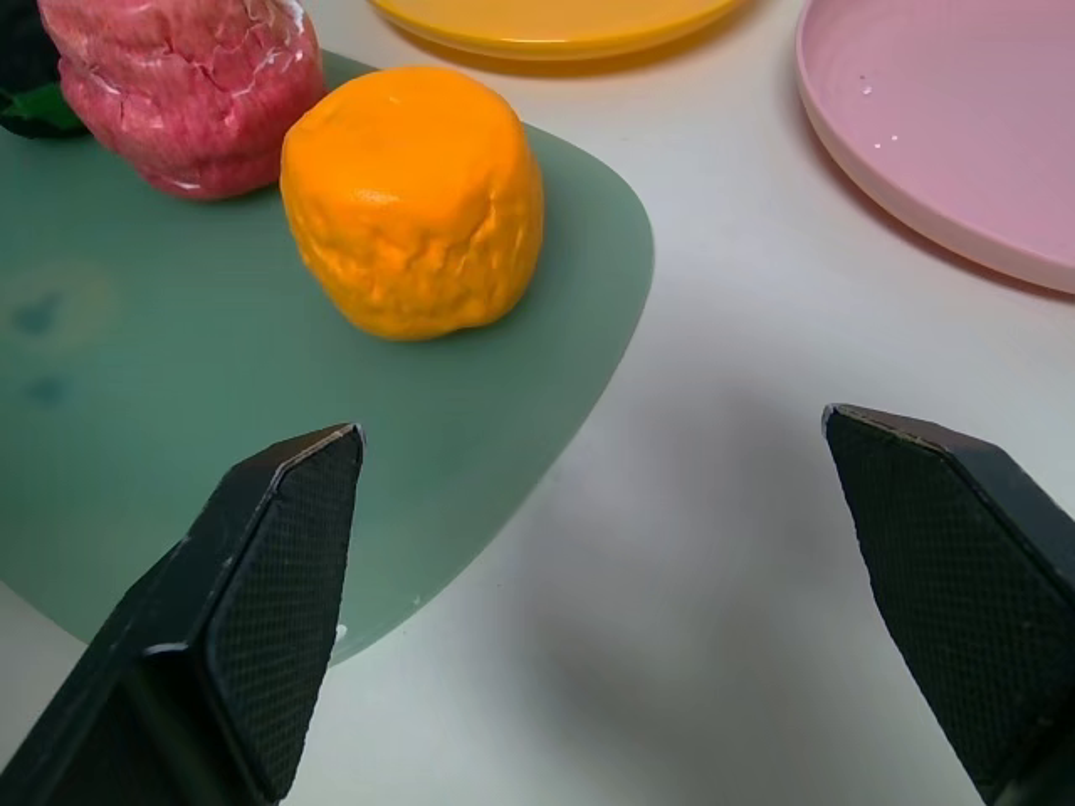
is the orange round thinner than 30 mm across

nope

